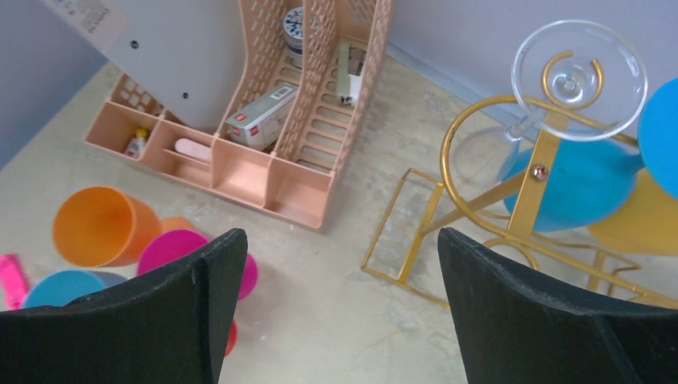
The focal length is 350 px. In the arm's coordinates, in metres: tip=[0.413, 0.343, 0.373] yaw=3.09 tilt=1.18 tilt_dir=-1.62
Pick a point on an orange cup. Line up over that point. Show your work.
Orange cup: at (106, 226)
Where the gripper would land: (343, 279)
Gap right in the image ~ -0.277 m
Gap up in the image ~ 0.052 m
Image right, in the arm's axes = (cos(yaw), sin(yaw)) = (cos(3.09), sin(3.09)) = (-0.999, 0.052)
Image up, in the arm's axes = (-sin(yaw), cos(yaw)) = (-0.052, -0.999)
Move = gap right * image right + gap up * image up = -0.277 * (-0.999, 0.052) + 0.052 * (-0.052, -0.999) = (0.274, -0.066) m
Goal = tip + move = (0.413, 0.343) + (0.274, -0.066) = (0.687, 0.277) m
Length of the move = sqrt(0.274**2 + (-0.066)**2) = 0.282 m
Lined up before the move (within 0.02 m)? 0.282 >= 0.02, so no
